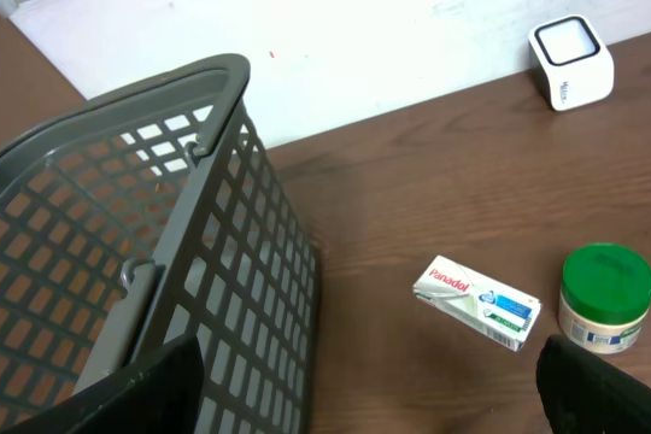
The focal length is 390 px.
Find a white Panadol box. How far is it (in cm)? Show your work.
Position in the image: (476, 299)
Endpoints: (426, 272), (530, 327)
Apparent size = √((530 - 426)² + (327 - 272)²) = 118 px
Real size ≈ 11.9 cm
Depth = focal length · real size / apparent size = 390 · 11.9 / 118 = 39.3 cm
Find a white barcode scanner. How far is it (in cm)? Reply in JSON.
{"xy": [573, 64], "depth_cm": 54.0}
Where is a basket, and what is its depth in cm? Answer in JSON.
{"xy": [124, 218], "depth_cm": 46.1}
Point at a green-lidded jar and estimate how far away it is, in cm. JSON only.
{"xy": [606, 283], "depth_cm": 30.7}
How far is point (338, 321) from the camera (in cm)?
45.9
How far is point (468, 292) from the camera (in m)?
0.401
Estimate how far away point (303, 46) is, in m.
0.633
